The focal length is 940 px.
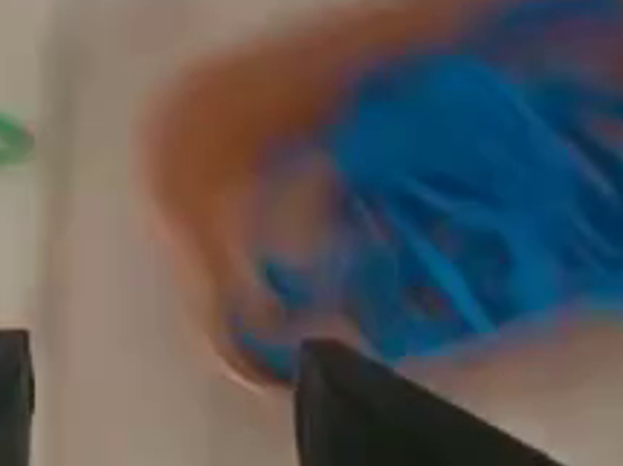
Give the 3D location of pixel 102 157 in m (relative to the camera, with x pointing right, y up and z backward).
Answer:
(-0.073, 0.027, -0.325)

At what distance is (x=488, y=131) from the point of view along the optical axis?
0.268m

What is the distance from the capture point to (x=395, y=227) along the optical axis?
0.274 metres

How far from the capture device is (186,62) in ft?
1.105

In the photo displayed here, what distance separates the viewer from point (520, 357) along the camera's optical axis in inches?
11.40

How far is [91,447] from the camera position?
0.289 m

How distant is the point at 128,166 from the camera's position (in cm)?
32.3

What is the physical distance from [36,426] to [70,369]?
22 millimetres

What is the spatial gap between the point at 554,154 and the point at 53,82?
0.176 m

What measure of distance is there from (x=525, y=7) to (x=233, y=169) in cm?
9.8

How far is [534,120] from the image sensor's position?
10.56 inches

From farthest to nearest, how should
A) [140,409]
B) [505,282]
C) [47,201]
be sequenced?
[47,201] > [140,409] > [505,282]

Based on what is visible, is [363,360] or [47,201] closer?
[363,360]

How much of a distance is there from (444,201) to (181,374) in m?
0.095

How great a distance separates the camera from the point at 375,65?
0.286m

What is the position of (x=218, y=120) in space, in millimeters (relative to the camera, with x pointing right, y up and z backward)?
(-29, 35, -293)

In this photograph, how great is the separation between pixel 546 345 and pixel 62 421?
145 millimetres

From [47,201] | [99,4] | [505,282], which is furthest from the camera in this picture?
[99,4]

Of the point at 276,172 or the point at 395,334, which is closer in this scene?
the point at 395,334

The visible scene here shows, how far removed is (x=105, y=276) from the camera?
0.309 meters

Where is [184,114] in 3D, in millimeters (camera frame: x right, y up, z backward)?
(-38, 35, -278)

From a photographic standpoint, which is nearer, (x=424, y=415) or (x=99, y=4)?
(x=424, y=415)

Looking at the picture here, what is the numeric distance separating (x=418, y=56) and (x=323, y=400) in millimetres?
197
